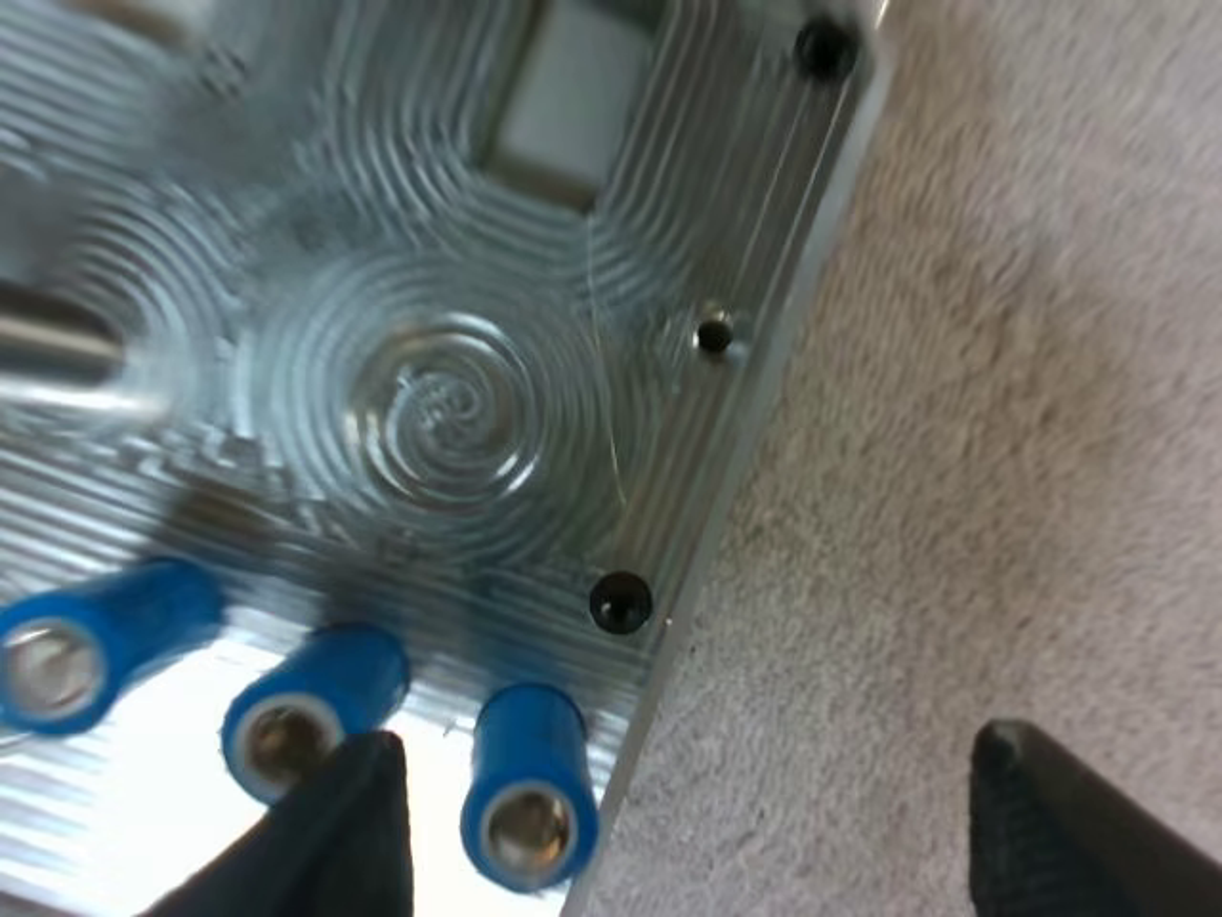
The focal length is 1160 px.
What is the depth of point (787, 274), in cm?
18.7
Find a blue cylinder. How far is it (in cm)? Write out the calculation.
Location: (527, 812)
Edge pixels: (472, 789), (590, 789)
Size in pixels = 590 - 472 = 118 px
Physical size: about 1.6 cm
Depth = focal length * physical size / size in pixels = 1160 * 1.6 / 118 = 15.7 cm
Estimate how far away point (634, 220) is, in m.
0.186
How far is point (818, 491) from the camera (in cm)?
24.6
